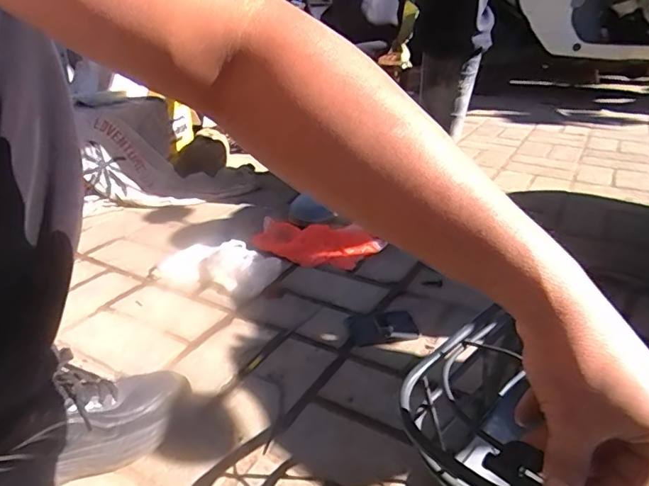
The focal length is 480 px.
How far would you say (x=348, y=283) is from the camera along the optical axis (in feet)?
2.827

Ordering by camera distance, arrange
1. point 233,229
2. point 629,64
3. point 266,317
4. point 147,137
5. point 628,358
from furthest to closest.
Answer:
point 629,64 > point 147,137 > point 233,229 > point 266,317 > point 628,358

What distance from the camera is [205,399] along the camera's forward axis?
1.985 feet

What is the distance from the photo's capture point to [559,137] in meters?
1.716

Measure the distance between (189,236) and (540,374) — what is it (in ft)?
2.798

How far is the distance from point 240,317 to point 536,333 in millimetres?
578

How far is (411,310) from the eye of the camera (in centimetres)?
77.4

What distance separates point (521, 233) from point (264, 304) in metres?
0.606

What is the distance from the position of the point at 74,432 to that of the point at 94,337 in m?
0.276

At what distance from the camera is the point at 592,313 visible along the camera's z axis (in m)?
0.252

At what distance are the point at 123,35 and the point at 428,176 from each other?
0.540 ft

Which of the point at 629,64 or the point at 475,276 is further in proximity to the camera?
the point at 629,64

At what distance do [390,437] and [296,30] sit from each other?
45.6cm

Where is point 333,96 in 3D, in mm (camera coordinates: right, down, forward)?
(5, -77, 253)

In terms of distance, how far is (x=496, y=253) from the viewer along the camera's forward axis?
251 mm

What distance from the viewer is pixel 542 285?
24.5cm

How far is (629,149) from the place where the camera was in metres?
1.596

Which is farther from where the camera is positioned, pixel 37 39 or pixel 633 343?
pixel 37 39

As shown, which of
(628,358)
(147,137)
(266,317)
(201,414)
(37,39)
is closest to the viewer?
(628,358)

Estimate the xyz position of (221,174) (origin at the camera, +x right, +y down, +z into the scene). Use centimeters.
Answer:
(-28.3, -18.8, 132.1)

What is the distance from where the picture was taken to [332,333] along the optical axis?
0.727 meters

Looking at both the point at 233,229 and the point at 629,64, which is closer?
the point at 233,229

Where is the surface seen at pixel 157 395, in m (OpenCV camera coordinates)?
(-0.188, 0.171, 0.539)
